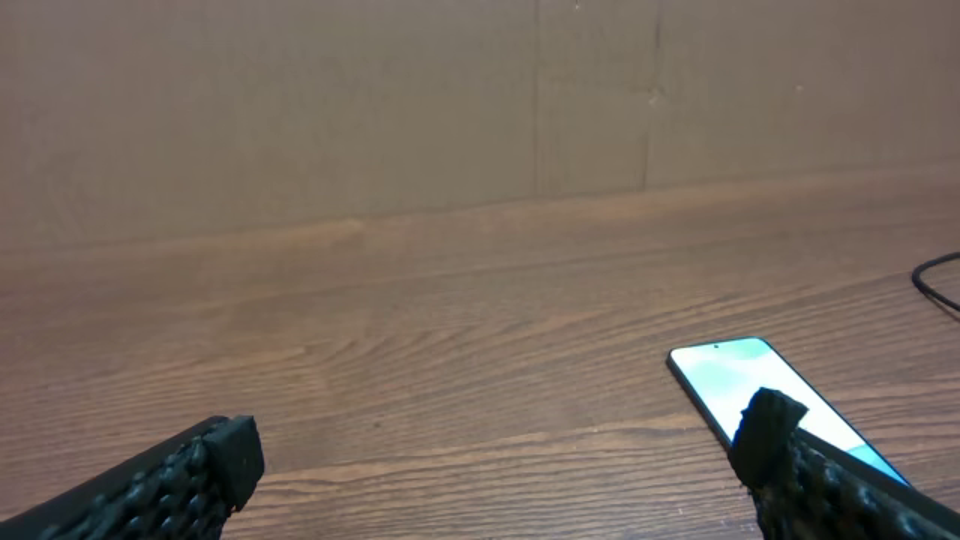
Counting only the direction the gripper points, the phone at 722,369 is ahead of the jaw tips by 201 mm.
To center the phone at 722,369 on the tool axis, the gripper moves 167 mm right and 137 mm down.
